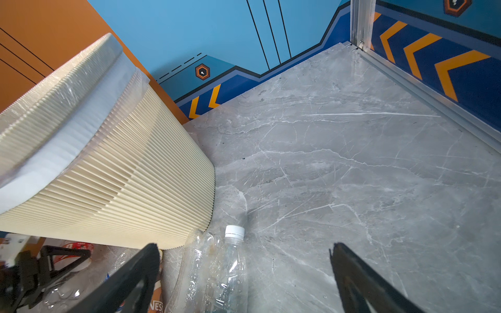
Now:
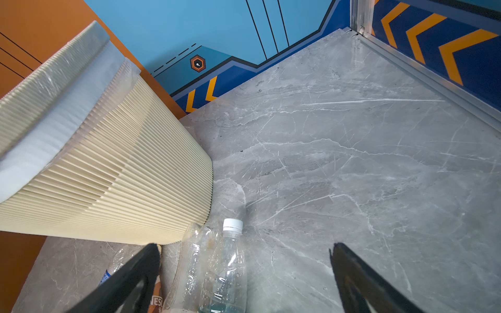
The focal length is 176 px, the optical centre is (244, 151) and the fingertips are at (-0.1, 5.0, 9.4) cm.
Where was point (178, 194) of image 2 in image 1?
[182, 199]
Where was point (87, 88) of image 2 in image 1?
[102, 98]
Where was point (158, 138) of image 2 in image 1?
[164, 145]
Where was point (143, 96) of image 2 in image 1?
[152, 104]
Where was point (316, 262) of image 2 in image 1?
[316, 271]
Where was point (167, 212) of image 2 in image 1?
[171, 217]
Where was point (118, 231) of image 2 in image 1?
[122, 235]
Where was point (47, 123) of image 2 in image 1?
[66, 131]
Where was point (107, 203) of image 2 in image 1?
[115, 208]
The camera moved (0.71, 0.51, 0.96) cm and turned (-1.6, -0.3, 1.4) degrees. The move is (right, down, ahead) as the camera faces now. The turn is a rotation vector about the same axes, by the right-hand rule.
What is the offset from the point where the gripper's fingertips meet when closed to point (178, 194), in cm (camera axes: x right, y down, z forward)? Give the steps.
In image 1: (182, 199)
Lens distortion: small
Without the rotation = (182, 199) rotated by (1.6, 0.3, -1.4) degrees = (185, 195)
Parallax in x = 185 - 178 = 7 px, too small to triangulate
Estimated depth ≈ 29.1 cm
Right of the camera ≈ -10.9 cm
Down from the camera ≈ 6.6 cm
From the fingertips = (right, down, depth) - fingertips = (-10.9, 6.6, 29.1) - (-0.1, 5.0, 9.4) = (-10.8, 1.6, 19.7) cm
Is that point where the fingertips would close? no
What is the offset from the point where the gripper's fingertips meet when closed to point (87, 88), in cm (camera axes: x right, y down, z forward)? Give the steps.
In image 1: (102, 98)
Lens distortion: small
Without the rotation = (102, 98) rotated by (1.6, 0.3, -1.4) degrees = (101, 96)
Parallax in x = 101 - 87 = 14 px
Pixels from centre = 101 - 244 = -143 px
Depth = (focal length * move right - pixels from centre * move ahead) / parallax = (176 * 0.71 - (-143) * 0.96) / 14 = (124.96 - (-137.28)) / 14 = 262.24 / 14 = 18.7 cm
Right of the camera ≈ -16.7 cm
Down from the camera ≈ -6.3 cm
From the fingertips = (right, down, depth) - fingertips = (-16.7, -6.3, 18.7) - (-0.1, 5.0, 9.4) = (-16.6, -11.3, 9.3) cm
Is that point where the fingertips would close? no
